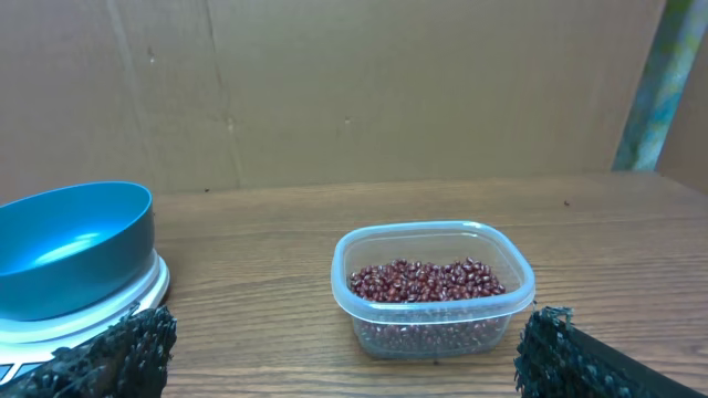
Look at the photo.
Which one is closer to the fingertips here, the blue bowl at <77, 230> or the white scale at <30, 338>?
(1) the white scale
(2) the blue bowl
(1) the white scale
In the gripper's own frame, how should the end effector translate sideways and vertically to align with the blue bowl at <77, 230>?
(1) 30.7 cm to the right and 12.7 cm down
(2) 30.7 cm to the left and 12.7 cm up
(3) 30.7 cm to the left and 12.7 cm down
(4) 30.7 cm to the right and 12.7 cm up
(3) 30.7 cm to the left and 12.7 cm down
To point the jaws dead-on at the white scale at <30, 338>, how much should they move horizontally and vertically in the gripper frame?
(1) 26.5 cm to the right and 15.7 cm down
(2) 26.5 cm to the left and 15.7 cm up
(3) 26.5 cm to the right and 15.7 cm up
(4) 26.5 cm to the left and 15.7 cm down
(4) 26.5 cm to the left and 15.7 cm down
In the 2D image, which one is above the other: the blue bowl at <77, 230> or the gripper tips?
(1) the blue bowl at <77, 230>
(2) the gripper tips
(1) the blue bowl at <77, 230>
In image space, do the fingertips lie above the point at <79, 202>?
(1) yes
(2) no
(2) no
